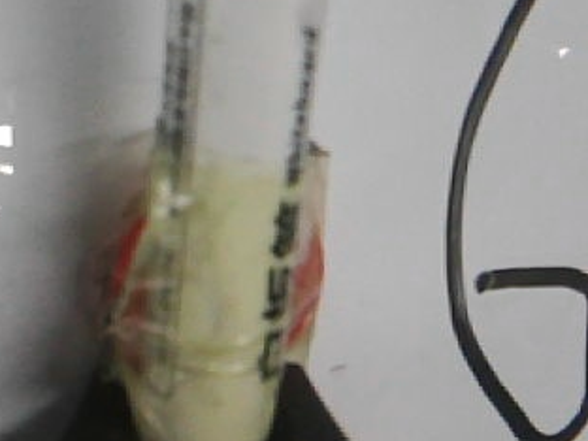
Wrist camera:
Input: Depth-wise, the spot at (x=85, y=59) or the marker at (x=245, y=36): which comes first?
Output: The marker at (x=245, y=36).
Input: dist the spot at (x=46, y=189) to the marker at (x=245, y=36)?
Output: 37 millimetres.
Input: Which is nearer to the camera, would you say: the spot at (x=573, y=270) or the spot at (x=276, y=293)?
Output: The spot at (x=276, y=293).
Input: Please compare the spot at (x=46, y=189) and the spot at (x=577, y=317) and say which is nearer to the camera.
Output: The spot at (x=46, y=189).
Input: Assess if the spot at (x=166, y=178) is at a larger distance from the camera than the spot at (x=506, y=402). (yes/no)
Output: No.
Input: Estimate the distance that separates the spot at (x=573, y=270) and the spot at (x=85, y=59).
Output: 91 millimetres.
